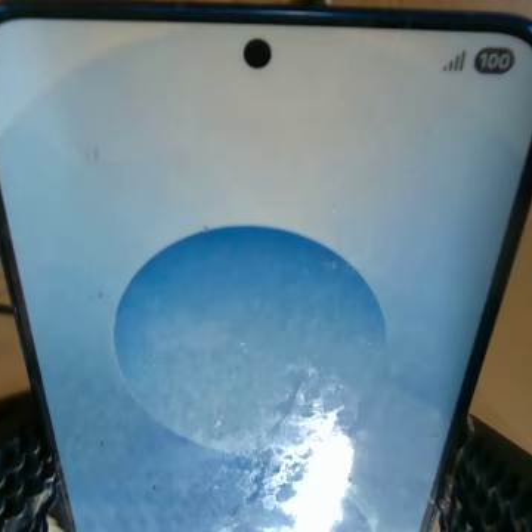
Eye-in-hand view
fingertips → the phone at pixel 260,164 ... 2in
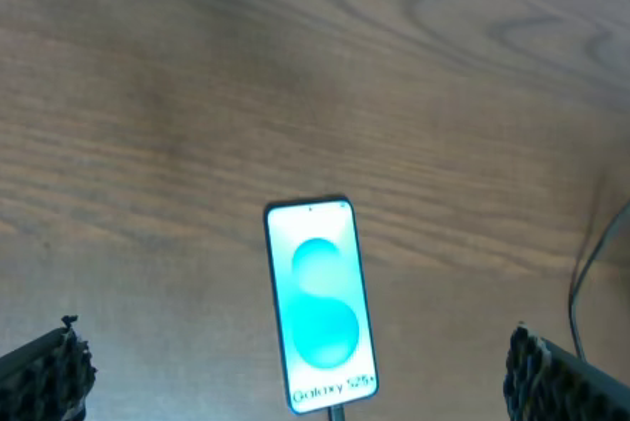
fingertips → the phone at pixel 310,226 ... 11in
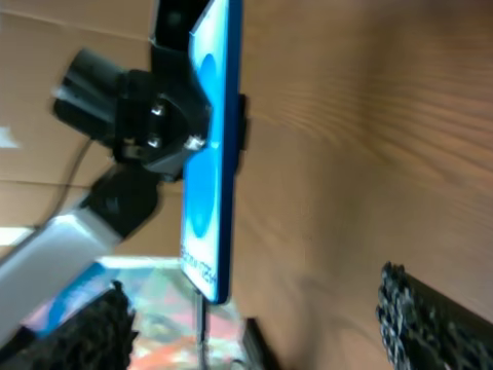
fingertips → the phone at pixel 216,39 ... 5in
